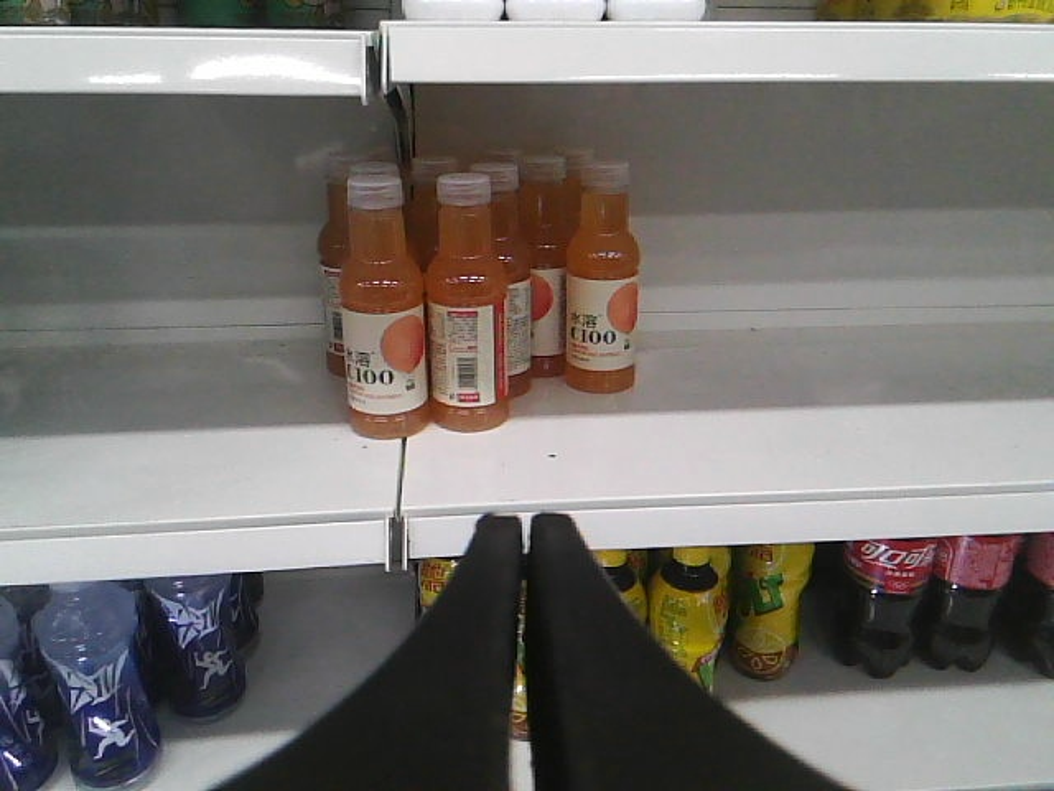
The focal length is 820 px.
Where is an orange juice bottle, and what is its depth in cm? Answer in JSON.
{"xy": [466, 289], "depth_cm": 61.1}
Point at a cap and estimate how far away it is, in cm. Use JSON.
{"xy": [455, 188], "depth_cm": 59.5}
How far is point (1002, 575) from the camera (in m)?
0.774
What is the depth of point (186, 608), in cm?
71.5
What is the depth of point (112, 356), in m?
0.798
